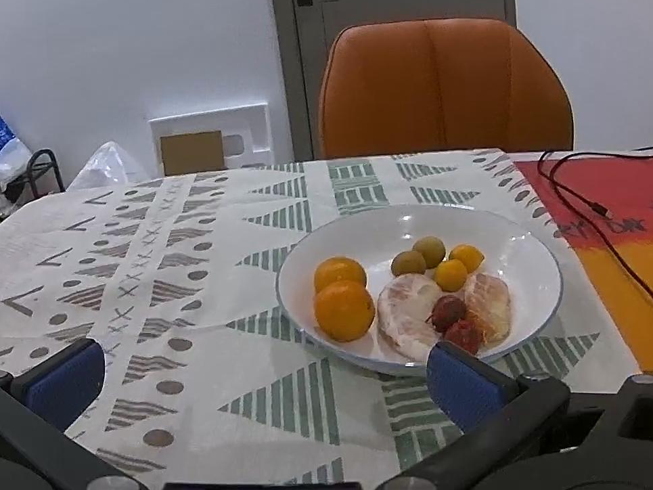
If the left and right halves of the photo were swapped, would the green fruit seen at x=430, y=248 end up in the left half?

Yes.

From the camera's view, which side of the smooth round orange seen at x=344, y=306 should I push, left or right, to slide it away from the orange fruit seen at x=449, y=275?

Right.

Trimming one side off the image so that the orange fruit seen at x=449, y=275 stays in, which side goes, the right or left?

Left.

